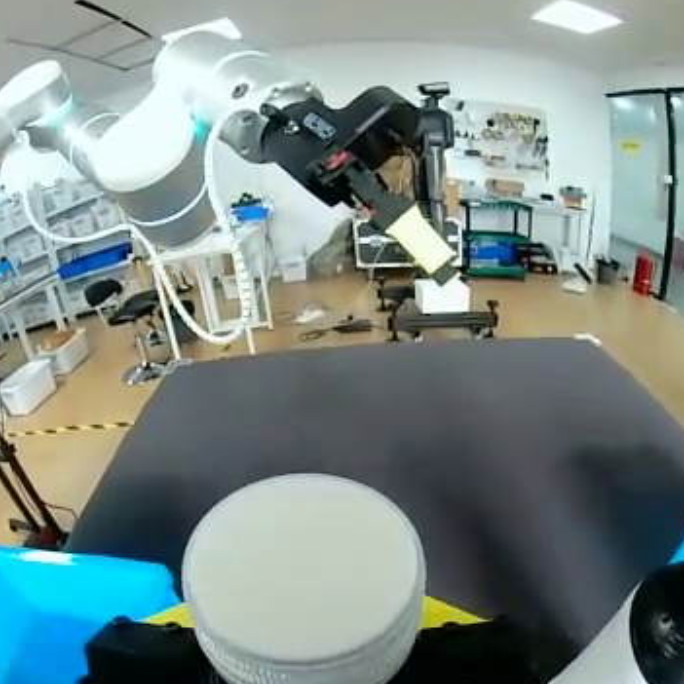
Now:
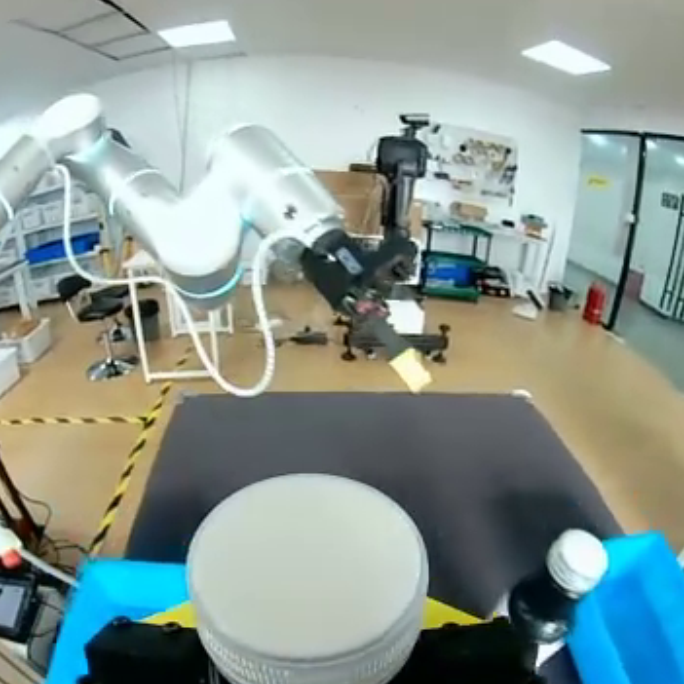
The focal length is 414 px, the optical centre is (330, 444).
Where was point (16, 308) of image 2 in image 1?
[53, 323]
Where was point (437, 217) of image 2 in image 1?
[474, 195]
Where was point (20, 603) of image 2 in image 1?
hidden
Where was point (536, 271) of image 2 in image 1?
[582, 245]
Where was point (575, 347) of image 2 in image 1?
[629, 319]
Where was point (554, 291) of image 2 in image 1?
[601, 263]
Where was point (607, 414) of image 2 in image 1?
[669, 385]
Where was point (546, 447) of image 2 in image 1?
[625, 395]
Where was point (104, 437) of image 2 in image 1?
hidden
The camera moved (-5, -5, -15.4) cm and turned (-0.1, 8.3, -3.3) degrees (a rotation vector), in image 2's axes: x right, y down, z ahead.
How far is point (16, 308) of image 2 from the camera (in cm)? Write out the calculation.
Same point in image 1: (53, 323)
Lens distortion: too large to triangulate
Depth: about 327.7 cm
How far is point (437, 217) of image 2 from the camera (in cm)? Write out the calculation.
Same point in image 1: (474, 195)
Lens distortion: too large to triangulate
Depth: about 378.5 cm
